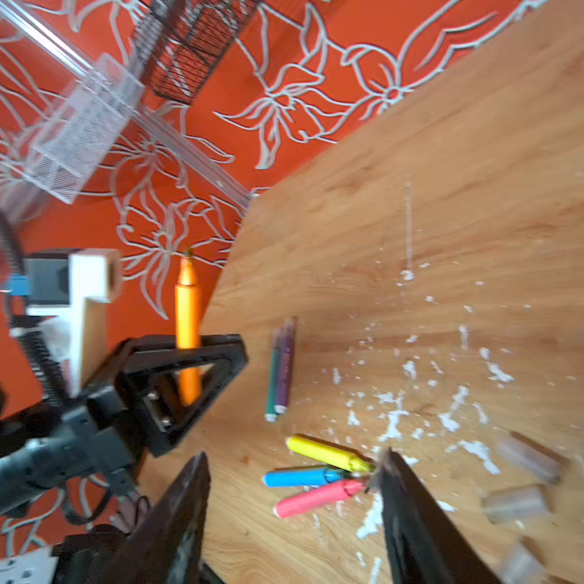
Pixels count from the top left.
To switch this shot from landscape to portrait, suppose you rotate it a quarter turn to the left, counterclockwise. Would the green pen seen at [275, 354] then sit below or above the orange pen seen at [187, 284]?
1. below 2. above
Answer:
2
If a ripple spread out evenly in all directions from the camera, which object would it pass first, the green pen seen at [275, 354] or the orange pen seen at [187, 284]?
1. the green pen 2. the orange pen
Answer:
2
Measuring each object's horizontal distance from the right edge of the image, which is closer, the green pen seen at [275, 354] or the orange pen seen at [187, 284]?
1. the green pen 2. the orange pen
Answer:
1
